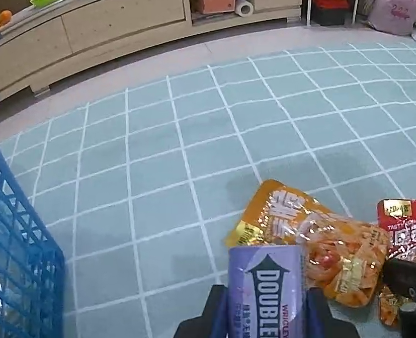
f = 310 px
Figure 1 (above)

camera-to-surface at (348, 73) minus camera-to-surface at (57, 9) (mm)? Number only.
-781
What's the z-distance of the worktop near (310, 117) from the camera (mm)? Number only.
253
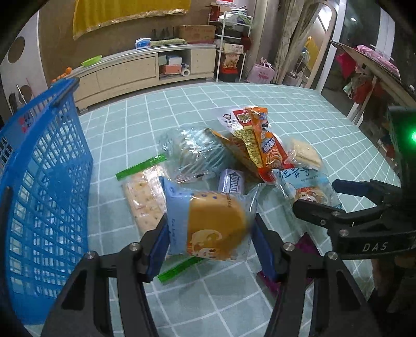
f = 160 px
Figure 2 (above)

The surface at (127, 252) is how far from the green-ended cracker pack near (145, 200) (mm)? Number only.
101
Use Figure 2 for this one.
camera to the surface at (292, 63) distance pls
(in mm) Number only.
1531
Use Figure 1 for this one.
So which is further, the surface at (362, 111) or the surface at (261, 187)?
surface at (362, 111)
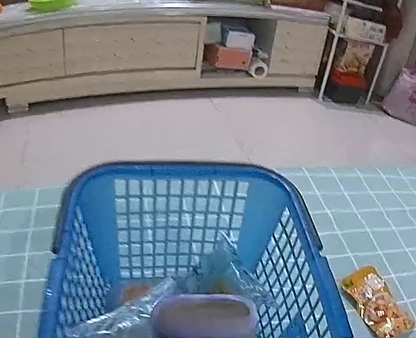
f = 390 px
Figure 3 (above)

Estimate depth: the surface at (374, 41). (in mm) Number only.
1653
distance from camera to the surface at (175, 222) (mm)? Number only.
327
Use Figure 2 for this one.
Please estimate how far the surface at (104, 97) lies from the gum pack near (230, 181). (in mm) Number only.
1503
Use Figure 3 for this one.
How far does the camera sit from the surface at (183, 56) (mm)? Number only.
1561
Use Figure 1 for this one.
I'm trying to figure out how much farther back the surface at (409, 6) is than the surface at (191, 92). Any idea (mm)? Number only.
928
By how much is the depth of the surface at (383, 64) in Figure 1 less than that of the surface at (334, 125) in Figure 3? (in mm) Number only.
1339
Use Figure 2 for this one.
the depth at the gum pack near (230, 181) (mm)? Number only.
167
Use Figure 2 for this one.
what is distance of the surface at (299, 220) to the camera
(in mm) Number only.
169
